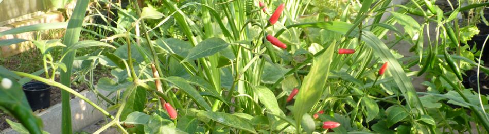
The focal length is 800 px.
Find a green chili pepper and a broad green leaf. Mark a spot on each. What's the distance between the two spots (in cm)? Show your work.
Green chili pepper: pixel (452, 65), depth ≈ 147.3 cm
Broad green leaf: pixel (378, 52), depth ≈ 143.9 cm
Difference in the image plane ≈ 14.5 cm
Depth difference = 147.3 - 143.9 = 3.4 cm
Distance = √(difference in the image plane² + depth difference²) = √(14.5² + 3.4²) = 14.9 cm
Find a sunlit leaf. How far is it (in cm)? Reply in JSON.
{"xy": [206, 48], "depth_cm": 141.3}
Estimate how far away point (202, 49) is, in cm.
141.2
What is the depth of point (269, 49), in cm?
138.5
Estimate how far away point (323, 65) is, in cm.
100.1
